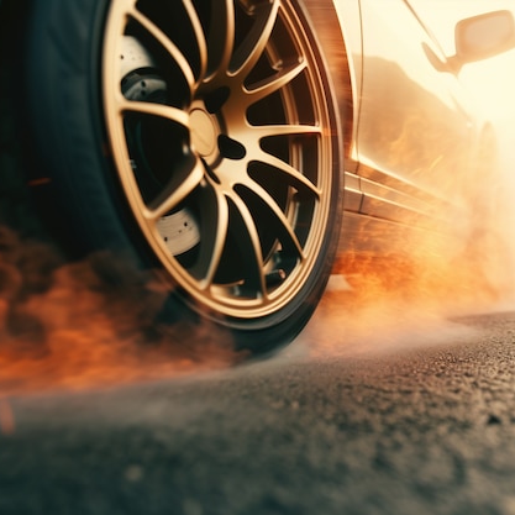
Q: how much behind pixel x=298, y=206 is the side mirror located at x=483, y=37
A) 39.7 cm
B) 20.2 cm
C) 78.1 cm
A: C
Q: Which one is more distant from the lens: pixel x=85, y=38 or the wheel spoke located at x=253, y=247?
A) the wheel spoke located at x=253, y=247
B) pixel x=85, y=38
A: A
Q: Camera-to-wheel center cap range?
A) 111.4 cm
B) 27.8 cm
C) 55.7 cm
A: A
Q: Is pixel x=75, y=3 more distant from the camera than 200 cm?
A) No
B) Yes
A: A
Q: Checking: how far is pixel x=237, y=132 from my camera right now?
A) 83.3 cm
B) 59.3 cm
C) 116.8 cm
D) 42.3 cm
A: C
